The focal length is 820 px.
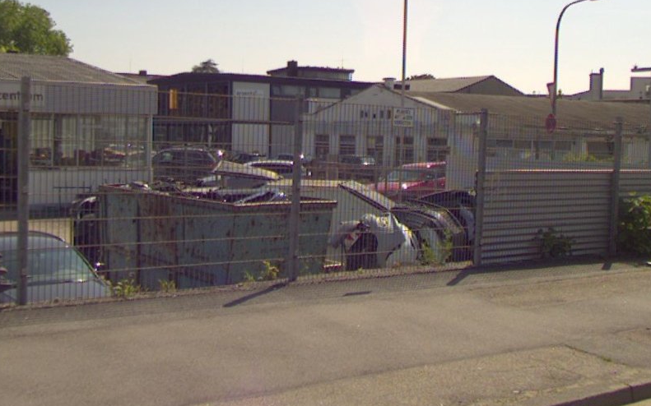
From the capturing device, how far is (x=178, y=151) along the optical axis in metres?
30.3

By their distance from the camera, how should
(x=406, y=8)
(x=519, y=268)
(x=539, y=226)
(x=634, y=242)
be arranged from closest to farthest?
(x=519, y=268), (x=539, y=226), (x=634, y=242), (x=406, y=8)

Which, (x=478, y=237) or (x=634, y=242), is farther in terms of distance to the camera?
(x=634, y=242)

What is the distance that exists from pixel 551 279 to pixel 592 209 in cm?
207

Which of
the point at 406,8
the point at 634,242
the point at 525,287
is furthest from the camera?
the point at 406,8

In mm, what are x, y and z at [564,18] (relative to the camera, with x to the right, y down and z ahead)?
(6751, -5079, 23597)

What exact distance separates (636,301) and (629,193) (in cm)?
317

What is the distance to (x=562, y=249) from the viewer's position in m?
10.0

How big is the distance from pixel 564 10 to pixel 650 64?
8.92 meters

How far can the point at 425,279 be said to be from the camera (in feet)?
26.2

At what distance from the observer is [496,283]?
8.10m

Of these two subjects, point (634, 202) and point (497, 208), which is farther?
point (634, 202)

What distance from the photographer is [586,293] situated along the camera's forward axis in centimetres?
806

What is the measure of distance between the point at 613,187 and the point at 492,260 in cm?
238

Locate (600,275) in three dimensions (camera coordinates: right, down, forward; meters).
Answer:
(2.90, 0.73, 8.98)

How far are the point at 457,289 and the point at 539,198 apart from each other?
8.07 feet

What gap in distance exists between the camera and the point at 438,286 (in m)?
7.72

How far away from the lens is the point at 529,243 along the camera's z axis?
9575mm

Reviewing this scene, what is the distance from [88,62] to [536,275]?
3168cm

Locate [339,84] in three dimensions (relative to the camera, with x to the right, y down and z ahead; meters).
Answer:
(1.20, -10.85, 76.82)

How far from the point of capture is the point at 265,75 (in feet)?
233

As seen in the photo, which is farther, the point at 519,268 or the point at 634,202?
the point at 634,202

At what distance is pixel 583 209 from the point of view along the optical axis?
10.2 metres
